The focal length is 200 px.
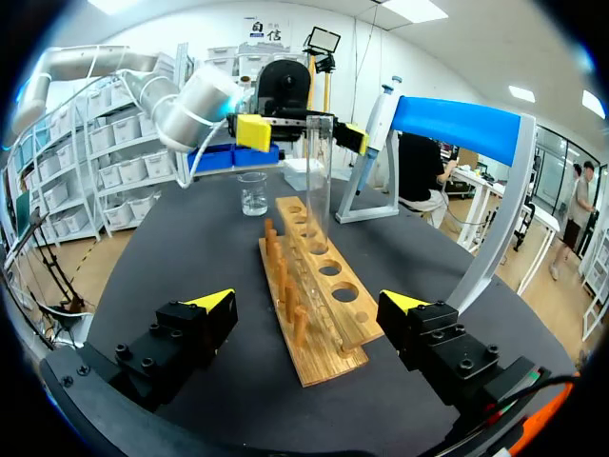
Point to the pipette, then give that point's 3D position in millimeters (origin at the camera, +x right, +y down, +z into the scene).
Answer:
(381, 107), at (120, -191, 278)

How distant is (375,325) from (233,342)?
0.501 feet

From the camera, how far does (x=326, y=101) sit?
177.6 centimetres

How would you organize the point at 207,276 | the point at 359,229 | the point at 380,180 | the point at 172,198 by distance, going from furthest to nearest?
the point at 380,180 > the point at 172,198 > the point at 359,229 > the point at 207,276

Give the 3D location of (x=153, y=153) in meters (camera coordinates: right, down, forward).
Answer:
(-1.466, -0.648, 1.400)

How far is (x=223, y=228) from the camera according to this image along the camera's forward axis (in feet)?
1.25

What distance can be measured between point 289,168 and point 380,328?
53.2 centimetres

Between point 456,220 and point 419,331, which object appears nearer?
point 419,331

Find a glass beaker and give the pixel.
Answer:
(253, 193)

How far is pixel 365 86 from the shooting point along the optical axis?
2.19 metres

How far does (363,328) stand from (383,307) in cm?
2.9

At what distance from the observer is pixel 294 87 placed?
8.32 inches

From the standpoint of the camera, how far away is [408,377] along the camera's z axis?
0.14m

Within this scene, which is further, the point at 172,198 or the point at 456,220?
the point at 456,220

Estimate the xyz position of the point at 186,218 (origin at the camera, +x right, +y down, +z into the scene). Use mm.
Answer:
(-287, -9, 412)

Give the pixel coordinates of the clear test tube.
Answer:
(318,182)

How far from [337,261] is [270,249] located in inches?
4.36

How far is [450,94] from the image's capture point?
2648 millimetres

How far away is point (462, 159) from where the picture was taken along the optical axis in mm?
2391

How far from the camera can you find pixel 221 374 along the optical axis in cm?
14.3
